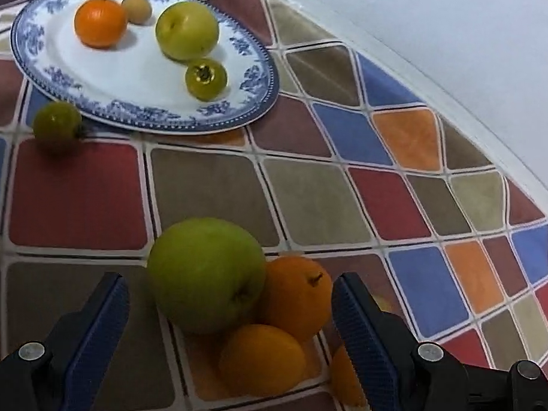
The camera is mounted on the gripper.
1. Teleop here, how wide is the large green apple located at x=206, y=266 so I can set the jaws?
4.7 centimetres.
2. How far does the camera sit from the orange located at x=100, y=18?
24.0 centimetres.
